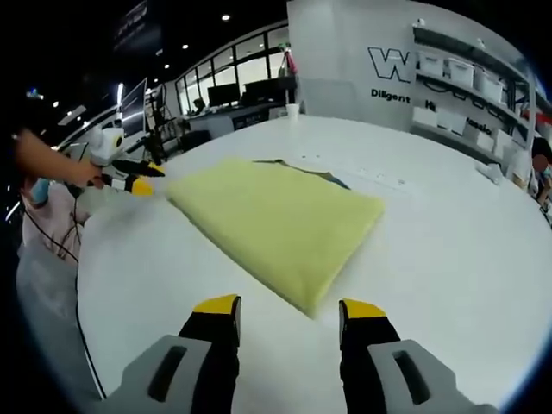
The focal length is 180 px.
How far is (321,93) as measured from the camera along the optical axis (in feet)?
3.174

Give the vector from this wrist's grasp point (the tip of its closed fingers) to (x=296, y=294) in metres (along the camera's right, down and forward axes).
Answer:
(-0.002, 0.015, 0.024)

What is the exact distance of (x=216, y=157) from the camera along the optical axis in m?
0.487

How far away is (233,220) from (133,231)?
0.221 meters

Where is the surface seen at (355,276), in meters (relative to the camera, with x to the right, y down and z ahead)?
(0.071, 0.062, 0.170)

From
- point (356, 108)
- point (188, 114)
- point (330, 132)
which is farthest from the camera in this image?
point (188, 114)

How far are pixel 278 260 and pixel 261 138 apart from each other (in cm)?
52.3

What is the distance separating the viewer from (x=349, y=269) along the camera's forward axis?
17.8cm

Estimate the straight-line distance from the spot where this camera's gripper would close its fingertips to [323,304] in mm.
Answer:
42

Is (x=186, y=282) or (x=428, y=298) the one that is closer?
(x=428, y=298)

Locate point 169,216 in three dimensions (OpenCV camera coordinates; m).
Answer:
(-0.210, 0.000, 0.281)

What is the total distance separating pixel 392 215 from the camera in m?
0.235

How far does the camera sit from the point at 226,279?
0.590 ft

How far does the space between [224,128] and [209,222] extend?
2184 millimetres

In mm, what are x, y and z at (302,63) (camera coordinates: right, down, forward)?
(225, -2119, 1869)

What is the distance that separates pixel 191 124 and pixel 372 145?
9.294 ft

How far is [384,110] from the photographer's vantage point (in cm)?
182.8

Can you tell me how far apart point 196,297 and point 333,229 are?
0.170 meters

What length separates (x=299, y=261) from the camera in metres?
0.177

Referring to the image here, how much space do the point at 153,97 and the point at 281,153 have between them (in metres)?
3.158

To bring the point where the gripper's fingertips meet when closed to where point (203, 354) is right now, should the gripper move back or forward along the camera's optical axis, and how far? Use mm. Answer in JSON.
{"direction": "back", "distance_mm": 79}

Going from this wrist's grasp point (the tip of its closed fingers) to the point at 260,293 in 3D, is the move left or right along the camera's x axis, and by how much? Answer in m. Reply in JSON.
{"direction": "left", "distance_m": 0.037}

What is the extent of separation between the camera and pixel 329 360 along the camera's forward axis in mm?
109

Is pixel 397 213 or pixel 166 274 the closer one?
pixel 166 274

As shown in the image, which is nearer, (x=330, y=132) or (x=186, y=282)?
(x=186, y=282)

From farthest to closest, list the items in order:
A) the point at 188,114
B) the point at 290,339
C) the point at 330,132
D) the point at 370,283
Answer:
the point at 188,114
the point at 330,132
the point at 370,283
the point at 290,339

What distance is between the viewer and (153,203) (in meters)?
0.322
